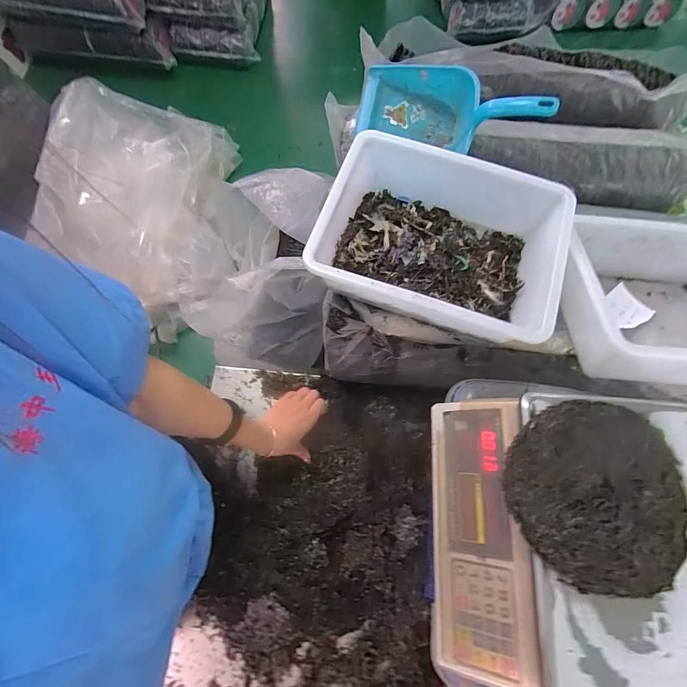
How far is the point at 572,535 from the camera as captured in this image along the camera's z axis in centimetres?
39.7

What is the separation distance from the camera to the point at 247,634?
2.020 feet

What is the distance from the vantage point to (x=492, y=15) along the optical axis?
1.82 metres

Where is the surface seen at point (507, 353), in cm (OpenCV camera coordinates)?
(26.9, 1.6, 61.4)

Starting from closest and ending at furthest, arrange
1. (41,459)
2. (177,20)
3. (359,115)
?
1. (41,459)
2. (359,115)
3. (177,20)

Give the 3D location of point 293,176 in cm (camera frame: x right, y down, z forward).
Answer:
(-13.0, -43.4, 96.6)

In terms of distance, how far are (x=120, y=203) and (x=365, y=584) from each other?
147.2 centimetres

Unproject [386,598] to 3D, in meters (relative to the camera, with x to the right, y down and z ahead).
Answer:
(0.073, 0.428, 0.626)

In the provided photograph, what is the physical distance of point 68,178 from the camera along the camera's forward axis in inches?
53.48

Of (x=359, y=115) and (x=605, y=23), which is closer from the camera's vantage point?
(x=359, y=115)

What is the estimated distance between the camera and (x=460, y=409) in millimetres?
527

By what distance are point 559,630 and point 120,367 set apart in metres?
0.51

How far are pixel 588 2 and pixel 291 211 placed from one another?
2066 mm

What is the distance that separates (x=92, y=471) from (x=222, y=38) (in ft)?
7.36

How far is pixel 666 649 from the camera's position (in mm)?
384

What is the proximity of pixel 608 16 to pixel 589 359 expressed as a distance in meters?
2.35

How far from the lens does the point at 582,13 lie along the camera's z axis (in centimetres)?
184.9

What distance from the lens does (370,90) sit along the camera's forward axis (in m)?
0.72

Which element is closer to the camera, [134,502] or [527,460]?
[134,502]

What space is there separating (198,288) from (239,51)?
1.32 meters

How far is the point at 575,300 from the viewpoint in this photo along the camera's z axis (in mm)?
538

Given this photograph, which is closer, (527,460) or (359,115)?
(527,460)

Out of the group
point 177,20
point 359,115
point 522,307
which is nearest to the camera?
point 522,307
